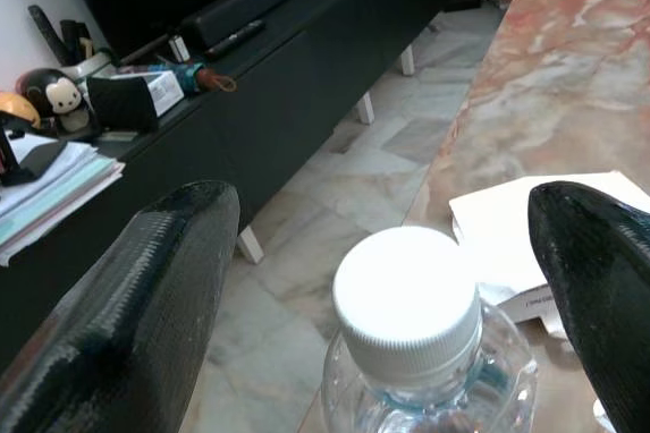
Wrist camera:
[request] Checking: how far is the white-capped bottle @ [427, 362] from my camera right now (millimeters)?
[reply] I'd estimate 81 millimeters.
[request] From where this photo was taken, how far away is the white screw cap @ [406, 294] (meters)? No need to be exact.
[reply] The depth is 0.09 meters.
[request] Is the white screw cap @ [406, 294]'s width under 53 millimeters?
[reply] Yes
